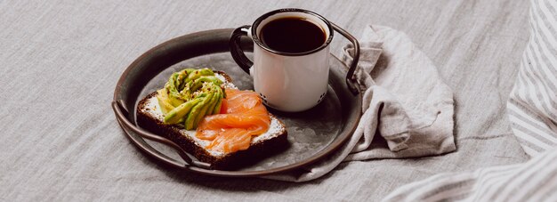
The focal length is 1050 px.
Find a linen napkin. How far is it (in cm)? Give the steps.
Position in the image: (391, 105)
Opposite edges: (310, 180), (423, 53)
Span in pixels = √((423 − 310)² + (180 − 53)²) = 170 px
Real span ≈ 17.8 cm
Depth = focal length × real span / span in pixels = 1050 × 17.8 / 170 = 109.9 cm
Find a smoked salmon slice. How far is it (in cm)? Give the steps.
Position in the image: (235, 122)
Opposite edges: (205, 147), (262, 101)
Span in pixels = √((262 − 205)² + (147 − 101)²) = 73 px
Real span ≈ 7.2 cm
Depth = focal length × real span / span in pixels = 1050 × 7.2 / 73 = 103.6 cm
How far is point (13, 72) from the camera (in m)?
1.158
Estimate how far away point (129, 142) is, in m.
1.074
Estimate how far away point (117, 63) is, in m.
1.186
